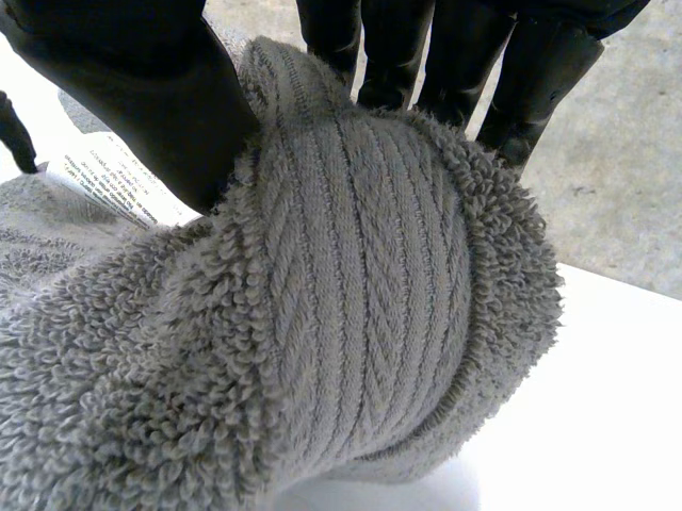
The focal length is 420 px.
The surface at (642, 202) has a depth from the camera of 22.1 in.
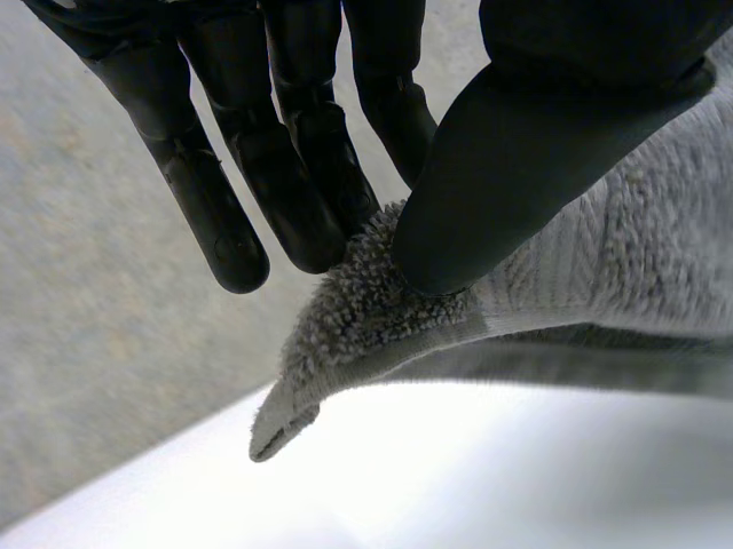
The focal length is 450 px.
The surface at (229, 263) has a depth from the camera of 4.9 in.
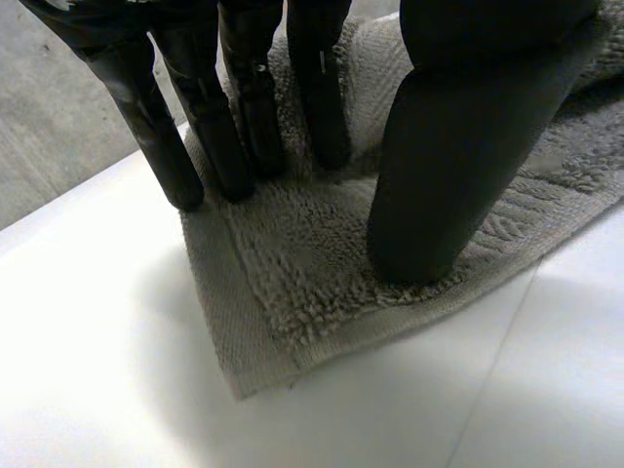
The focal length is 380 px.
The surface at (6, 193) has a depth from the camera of 17.5 in.
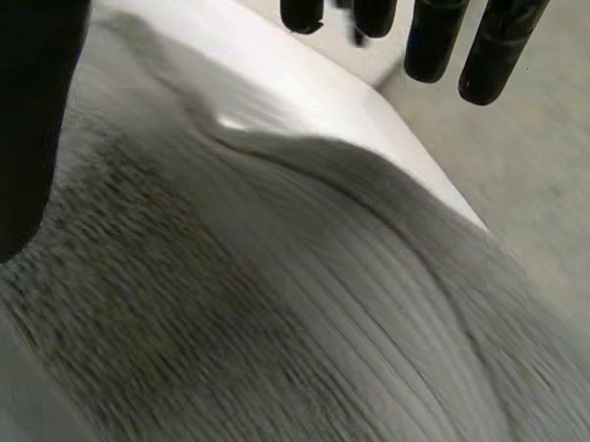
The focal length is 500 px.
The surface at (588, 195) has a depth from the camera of 24.7 in.
